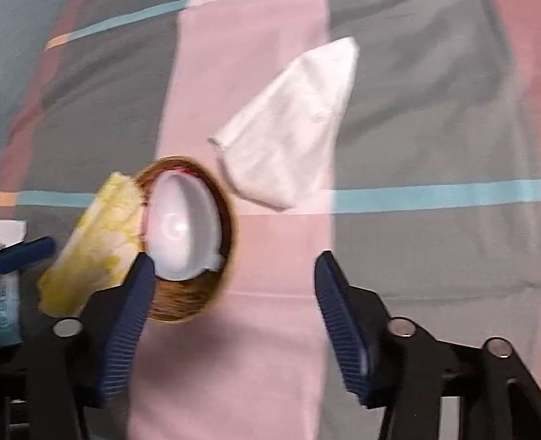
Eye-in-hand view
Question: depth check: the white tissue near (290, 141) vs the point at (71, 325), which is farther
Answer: the white tissue near (290, 141)

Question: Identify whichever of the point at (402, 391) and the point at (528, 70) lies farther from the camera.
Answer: the point at (528, 70)

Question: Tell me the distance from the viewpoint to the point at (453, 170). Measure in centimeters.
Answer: approx. 20.6 cm

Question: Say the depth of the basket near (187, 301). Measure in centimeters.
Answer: approx. 20.9 cm

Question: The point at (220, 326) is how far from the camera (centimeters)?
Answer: approx. 21.8 cm

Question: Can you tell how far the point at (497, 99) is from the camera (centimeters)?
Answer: approx. 20.5 cm

